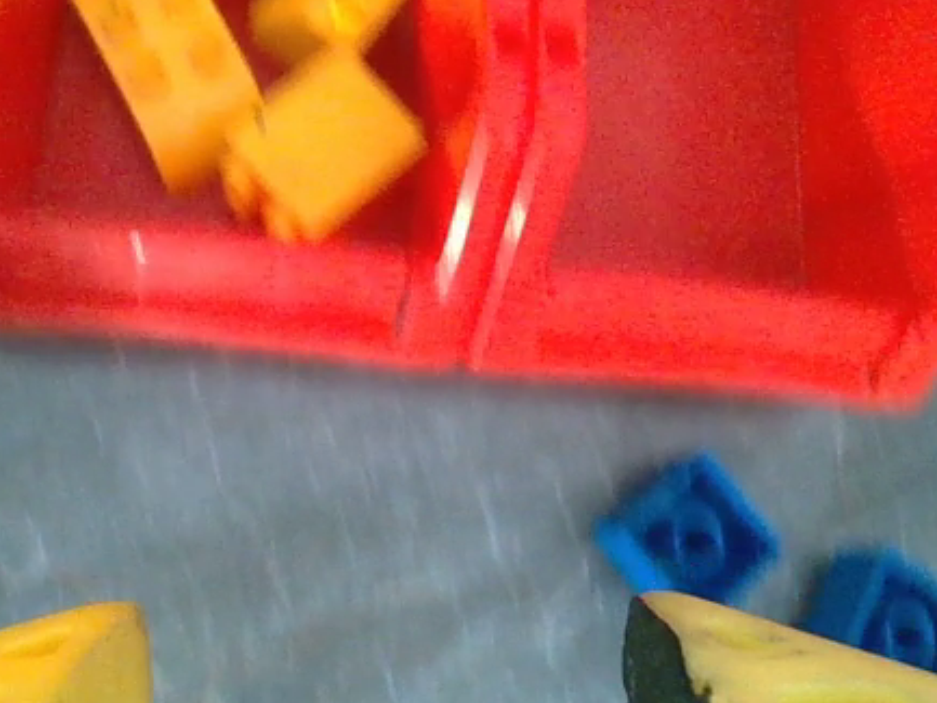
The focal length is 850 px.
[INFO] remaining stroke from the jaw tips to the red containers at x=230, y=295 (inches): 4.1
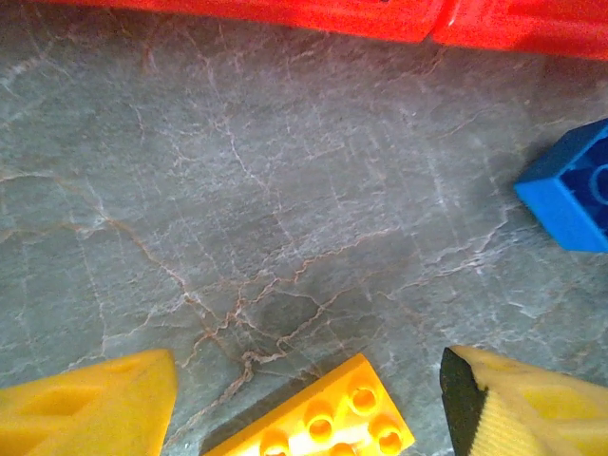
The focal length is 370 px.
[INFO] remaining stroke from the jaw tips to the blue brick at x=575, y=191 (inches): 1.9
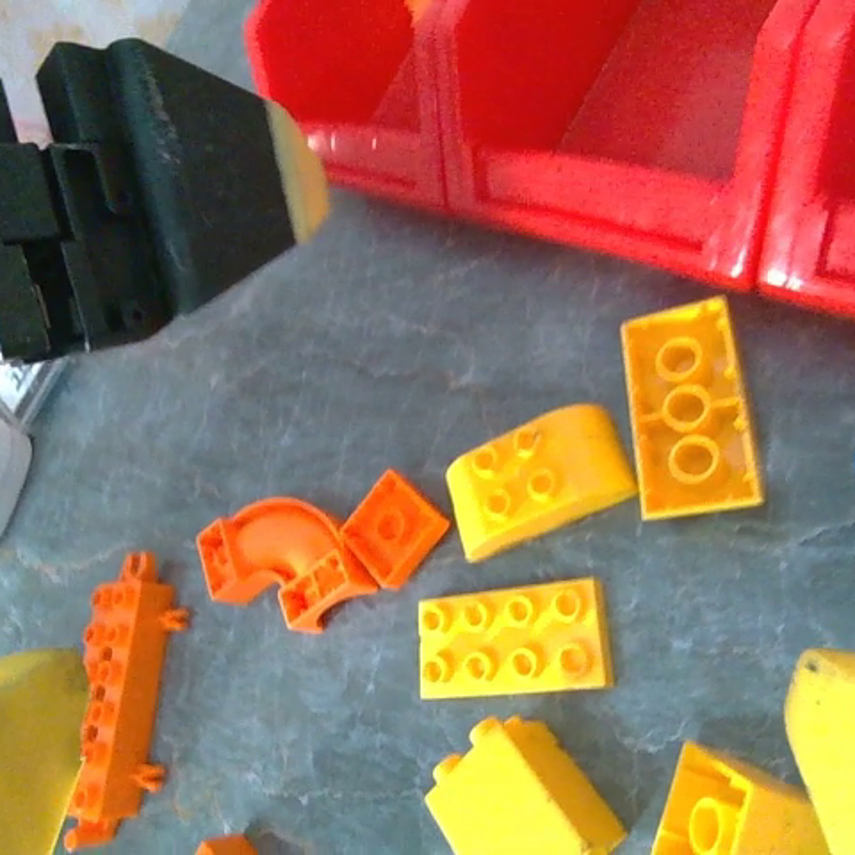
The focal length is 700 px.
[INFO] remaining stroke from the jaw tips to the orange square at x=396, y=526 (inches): 5.9
